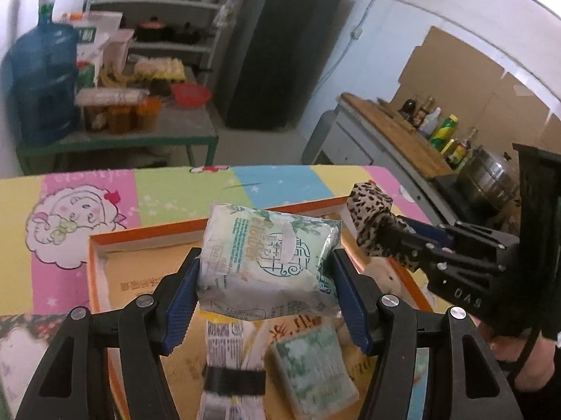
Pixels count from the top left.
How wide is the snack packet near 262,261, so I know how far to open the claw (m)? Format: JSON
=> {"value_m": 0.057}
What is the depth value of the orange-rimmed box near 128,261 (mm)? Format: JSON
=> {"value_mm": 180}
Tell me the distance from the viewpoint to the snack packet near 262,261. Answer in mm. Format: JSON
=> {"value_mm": 106}
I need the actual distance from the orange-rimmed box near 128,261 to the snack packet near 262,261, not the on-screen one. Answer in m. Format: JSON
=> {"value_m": 0.144}
